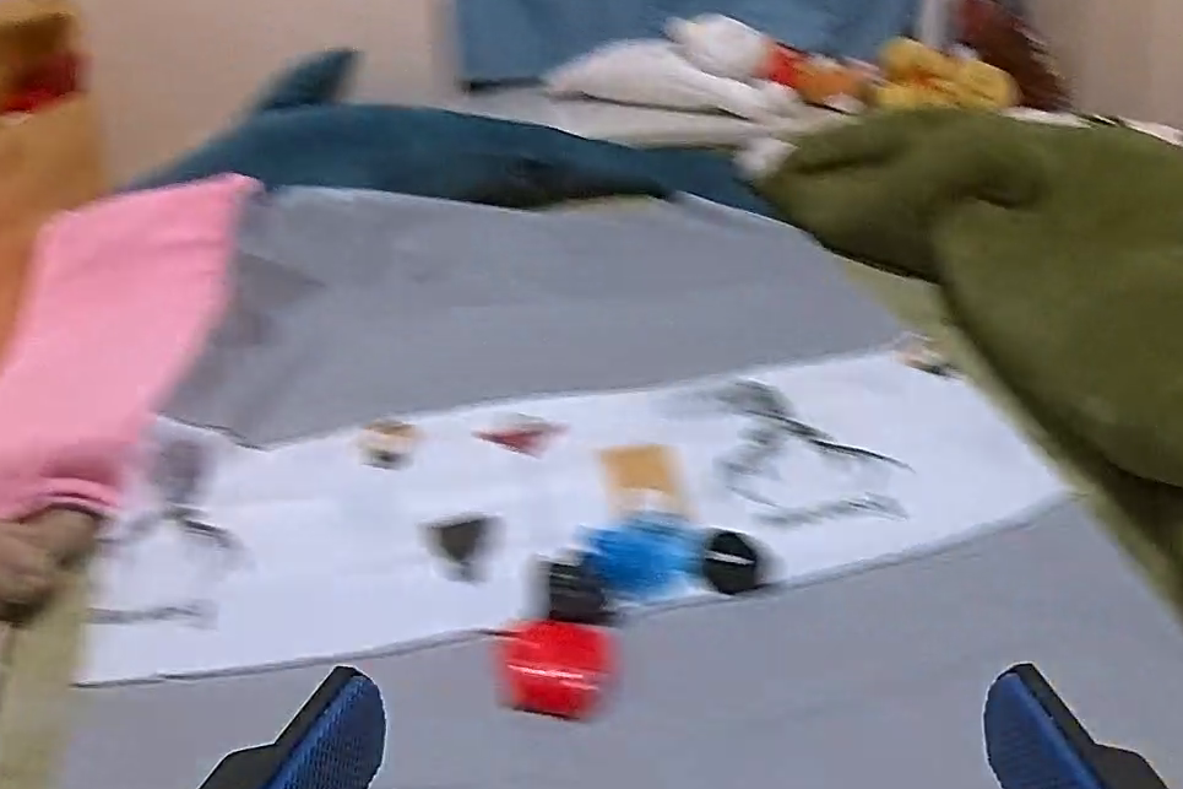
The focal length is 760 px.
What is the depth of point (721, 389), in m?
0.812
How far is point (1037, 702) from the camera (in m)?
0.096
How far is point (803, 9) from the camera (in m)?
1.702
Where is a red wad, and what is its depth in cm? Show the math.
Pixel: (555, 666)
Endpoints: (494, 660), (613, 677)
Apparent span = √((613 - 494)² + (677 - 660)²) = 120 px
Real span ≈ 8.1 cm
Depth = focal length × real span / apparent span = 760 × 8.1 / 120 = 51.3 cm
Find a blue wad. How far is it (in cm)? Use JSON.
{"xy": [639, 556], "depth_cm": 58.0}
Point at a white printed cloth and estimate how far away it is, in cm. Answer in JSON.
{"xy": [394, 544], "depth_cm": 59.0}
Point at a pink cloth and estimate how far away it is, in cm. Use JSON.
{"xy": [99, 347], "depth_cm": 70.1}
